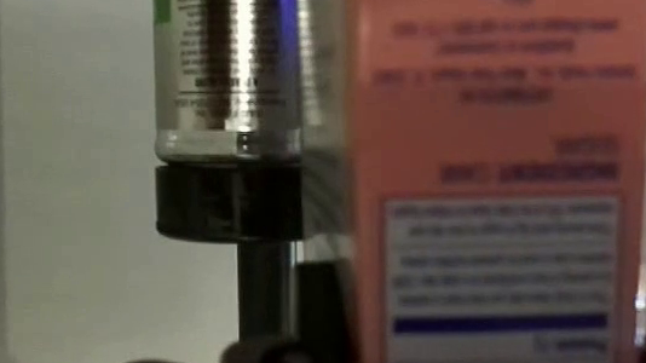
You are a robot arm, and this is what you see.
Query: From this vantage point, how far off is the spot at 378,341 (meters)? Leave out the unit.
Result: 0.118
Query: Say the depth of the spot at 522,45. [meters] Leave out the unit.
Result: 0.112
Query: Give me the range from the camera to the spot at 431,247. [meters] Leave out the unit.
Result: 0.116
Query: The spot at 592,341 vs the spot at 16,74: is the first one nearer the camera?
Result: yes
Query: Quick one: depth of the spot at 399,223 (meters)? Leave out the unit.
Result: 0.115
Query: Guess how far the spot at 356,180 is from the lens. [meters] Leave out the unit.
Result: 0.115
